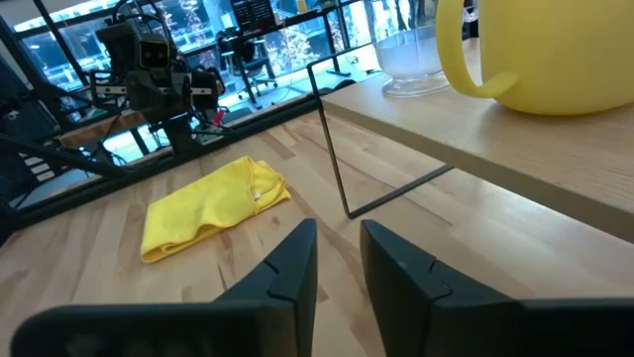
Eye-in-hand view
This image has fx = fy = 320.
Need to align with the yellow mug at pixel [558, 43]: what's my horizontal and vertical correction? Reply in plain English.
You'd go 9.2 cm to the right and 6.2 cm up.

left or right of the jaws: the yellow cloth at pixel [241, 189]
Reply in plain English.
Left, no doubt.

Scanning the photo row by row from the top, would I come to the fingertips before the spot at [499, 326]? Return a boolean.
True.

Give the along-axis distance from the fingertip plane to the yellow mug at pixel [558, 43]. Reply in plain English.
Looks like 5.0 cm.

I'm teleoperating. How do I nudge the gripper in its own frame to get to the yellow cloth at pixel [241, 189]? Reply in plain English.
The TCP reaches the yellow cloth at pixel [241, 189] after a tool-frame translation of 12.5 cm to the left, 13.4 cm down and 35.6 cm forward.

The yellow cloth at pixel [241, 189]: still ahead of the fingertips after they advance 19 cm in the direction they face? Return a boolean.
true

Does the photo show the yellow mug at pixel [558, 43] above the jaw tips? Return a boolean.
True.

